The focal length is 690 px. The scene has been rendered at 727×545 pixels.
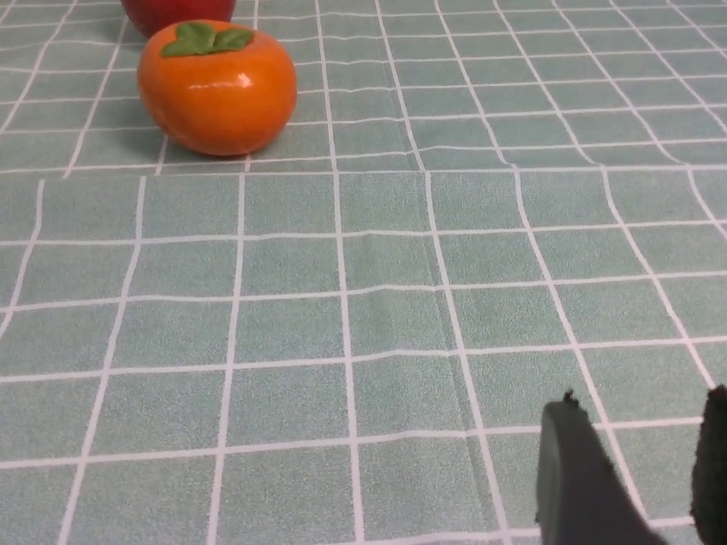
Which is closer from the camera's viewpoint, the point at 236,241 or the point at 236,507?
the point at 236,507

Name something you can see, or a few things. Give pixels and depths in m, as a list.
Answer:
- persimmon [216, 87]: 0.348 m

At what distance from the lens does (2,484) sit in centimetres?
23.9

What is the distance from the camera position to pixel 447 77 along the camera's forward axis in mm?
463

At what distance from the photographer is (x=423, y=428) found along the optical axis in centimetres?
25.3

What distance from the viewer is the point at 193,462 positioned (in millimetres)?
244

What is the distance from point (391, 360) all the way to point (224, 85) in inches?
6.65

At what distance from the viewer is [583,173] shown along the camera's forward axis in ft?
1.226

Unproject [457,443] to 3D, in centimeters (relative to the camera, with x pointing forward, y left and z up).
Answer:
(24.9, -3.4, -6.2)

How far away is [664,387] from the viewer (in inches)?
10.47

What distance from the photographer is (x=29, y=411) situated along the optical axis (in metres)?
0.262

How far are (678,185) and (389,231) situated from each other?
0.523 ft

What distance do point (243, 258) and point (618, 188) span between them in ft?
0.654

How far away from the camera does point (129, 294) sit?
308 millimetres

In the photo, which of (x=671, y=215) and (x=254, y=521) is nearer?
(x=254, y=521)

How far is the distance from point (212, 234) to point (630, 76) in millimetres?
302

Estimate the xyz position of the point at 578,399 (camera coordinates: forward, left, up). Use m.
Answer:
(0.260, -0.082, -0.048)

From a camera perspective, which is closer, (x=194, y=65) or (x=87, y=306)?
(x=87, y=306)
